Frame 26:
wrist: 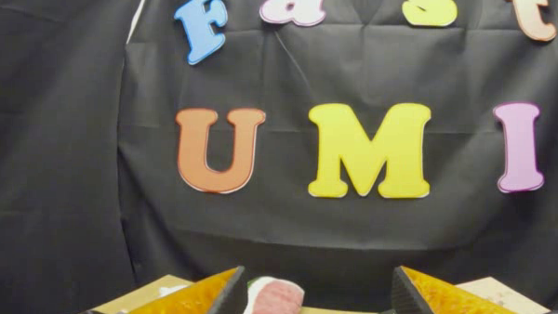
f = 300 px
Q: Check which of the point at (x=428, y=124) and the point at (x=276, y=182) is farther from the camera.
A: The point at (x=276, y=182)
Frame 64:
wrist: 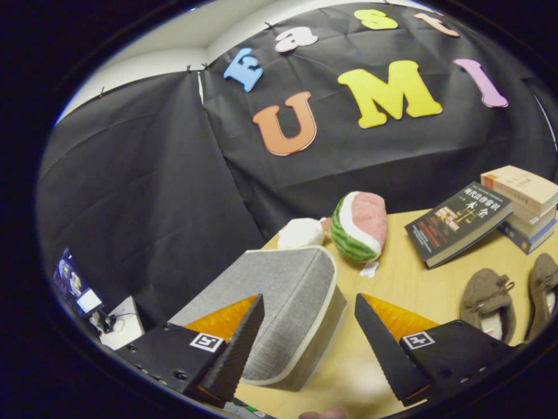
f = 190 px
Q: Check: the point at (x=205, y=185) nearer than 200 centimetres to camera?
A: Yes
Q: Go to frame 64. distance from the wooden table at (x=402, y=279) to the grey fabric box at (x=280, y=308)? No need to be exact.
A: 29 centimetres
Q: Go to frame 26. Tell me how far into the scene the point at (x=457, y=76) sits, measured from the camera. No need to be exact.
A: 75 centimetres
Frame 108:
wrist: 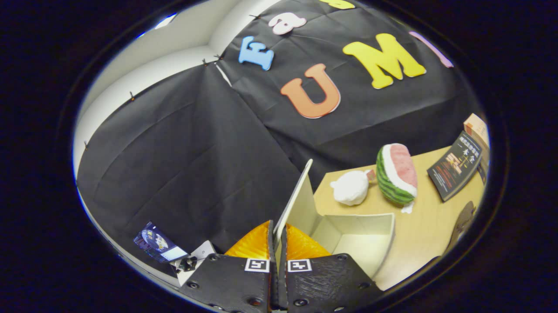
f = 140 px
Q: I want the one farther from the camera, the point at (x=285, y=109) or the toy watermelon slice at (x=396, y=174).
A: The point at (x=285, y=109)
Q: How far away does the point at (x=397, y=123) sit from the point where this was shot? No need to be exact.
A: 50 centimetres
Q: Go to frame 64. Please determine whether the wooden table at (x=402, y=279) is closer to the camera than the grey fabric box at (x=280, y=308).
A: No
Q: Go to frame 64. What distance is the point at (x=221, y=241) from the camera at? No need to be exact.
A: 99 centimetres
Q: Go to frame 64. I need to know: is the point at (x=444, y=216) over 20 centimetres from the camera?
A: Yes
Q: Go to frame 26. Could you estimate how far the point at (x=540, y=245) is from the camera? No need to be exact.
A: 64 centimetres
